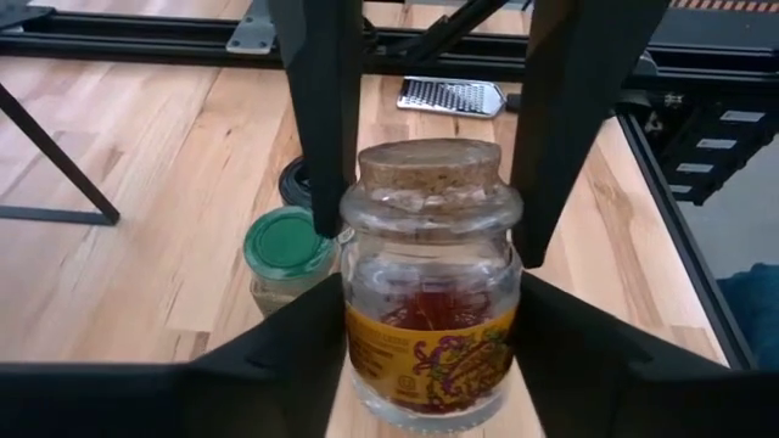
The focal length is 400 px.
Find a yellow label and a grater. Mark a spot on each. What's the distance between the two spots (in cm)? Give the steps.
Yellow label: at (433, 370), depth ≈ 7.9 cm
Grater: at (466, 97), depth ≈ 43.8 cm
Difference across the image ≈ 18.4 cm
Depth difference = 43.8 - 7.9 = 35.9 cm
Total distance = √(difference across the image² + depth difference²) = √(18.4² + 35.9²) = 40.3 cm
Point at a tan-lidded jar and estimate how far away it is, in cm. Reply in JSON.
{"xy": [431, 208], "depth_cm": 7.2}
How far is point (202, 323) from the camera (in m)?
0.278
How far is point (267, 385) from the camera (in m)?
0.054
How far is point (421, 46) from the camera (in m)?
0.447
